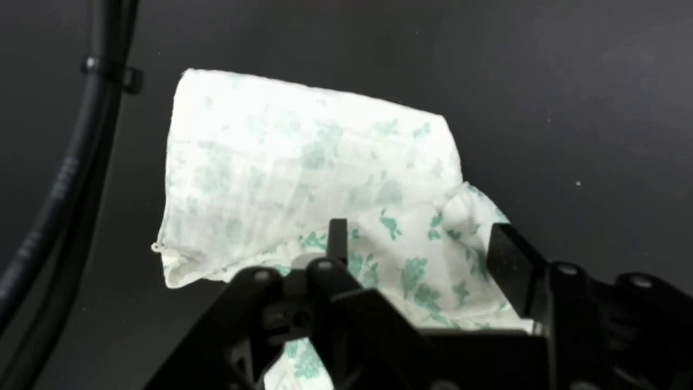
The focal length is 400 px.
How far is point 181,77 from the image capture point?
7.02 inches

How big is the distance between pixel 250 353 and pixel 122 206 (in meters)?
0.150

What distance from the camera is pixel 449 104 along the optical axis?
192 mm

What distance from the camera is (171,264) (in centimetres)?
19.3

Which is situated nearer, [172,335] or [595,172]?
[595,172]

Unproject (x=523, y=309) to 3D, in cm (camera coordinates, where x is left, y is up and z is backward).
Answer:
(-6.0, -3.8, -13.5)

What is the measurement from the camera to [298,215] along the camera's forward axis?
192mm

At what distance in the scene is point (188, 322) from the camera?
0.226 meters

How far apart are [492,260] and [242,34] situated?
0.150m

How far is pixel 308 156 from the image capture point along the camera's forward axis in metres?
0.185

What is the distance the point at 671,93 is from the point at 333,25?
162 millimetres

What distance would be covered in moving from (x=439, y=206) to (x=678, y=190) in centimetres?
12.5

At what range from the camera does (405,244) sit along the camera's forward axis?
0.179m

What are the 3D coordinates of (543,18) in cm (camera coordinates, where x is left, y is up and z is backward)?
(-8.9, 8.1, -18.1)

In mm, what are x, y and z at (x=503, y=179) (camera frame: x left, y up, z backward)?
(-78, 9, -200)

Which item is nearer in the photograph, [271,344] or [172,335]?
[271,344]

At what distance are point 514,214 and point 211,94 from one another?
16.0 centimetres

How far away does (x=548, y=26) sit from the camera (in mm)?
181

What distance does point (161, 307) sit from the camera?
0.224 m

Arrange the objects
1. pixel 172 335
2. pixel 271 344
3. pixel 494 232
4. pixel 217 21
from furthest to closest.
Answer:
1. pixel 172 335
2. pixel 217 21
3. pixel 494 232
4. pixel 271 344

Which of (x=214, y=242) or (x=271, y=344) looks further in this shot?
(x=214, y=242)

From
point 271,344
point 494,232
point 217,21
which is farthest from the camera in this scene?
point 217,21

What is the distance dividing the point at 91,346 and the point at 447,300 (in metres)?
0.206
